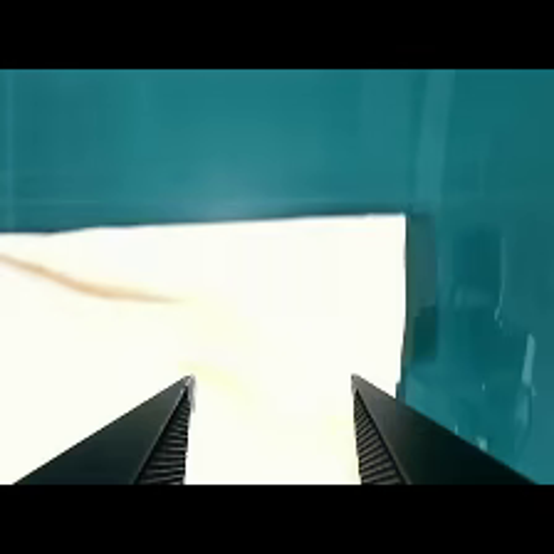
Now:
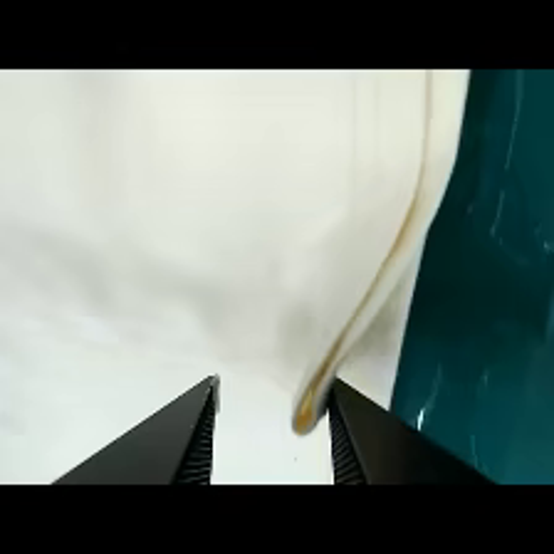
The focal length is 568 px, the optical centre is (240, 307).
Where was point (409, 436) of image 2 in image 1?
on the gripper
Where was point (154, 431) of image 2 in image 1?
on the gripper
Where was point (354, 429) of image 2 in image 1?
on the gripper
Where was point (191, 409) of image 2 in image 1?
on the gripper
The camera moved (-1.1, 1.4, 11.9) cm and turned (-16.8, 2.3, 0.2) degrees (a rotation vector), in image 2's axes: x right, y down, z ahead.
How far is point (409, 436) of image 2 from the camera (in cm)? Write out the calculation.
In image 1: it moves with the camera, so can't triangulate
Estimated depth ≈ 12.4 cm
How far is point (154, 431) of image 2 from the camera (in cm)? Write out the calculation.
In image 1: it moves with the camera, so can't triangulate
Estimated depth ≈ 12.7 cm
